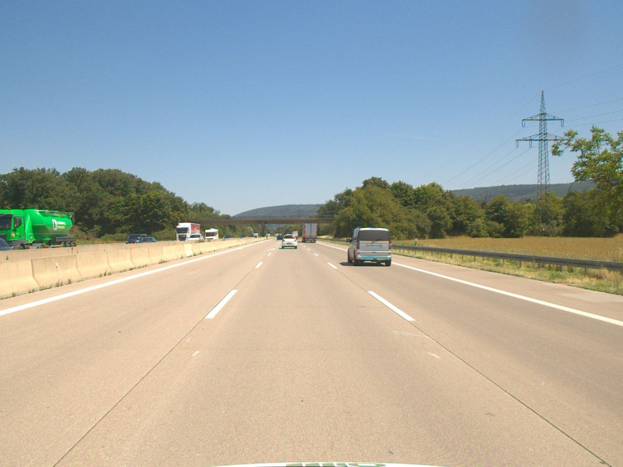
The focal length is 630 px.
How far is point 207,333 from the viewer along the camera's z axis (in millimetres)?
9851

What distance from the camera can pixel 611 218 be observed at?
36.3 metres

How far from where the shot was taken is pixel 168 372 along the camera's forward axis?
276 inches

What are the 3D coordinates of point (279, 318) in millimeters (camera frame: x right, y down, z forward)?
(-598, 1525, 11794)

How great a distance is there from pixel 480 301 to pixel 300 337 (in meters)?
7.04

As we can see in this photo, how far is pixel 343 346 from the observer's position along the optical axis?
8.75m

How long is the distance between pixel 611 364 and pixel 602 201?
29807 mm

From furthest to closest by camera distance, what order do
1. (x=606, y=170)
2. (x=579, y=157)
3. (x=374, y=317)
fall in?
(x=579, y=157), (x=606, y=170), (x=374, y=317)

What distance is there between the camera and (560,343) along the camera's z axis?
9.14 m

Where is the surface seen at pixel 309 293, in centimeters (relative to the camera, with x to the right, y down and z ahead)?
(-6, 153, 1671)

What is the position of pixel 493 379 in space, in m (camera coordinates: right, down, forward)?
(1.96, 1.50, 6.81)

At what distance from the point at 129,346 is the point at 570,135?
30.5 metres

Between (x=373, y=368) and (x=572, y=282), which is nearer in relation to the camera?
(x=373, y=368)

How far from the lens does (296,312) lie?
41.2 feet

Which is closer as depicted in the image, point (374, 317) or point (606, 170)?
point (374, 317)

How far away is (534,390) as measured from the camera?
6.36 meters

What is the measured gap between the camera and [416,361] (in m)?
7.84

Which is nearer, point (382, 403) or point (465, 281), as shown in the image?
point (382, 403)

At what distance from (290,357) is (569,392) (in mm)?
3299

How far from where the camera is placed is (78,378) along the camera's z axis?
6692 mm

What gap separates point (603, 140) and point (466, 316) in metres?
25.8

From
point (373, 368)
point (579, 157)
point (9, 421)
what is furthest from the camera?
point (579, 157)

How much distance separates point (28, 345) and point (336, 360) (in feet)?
14.1
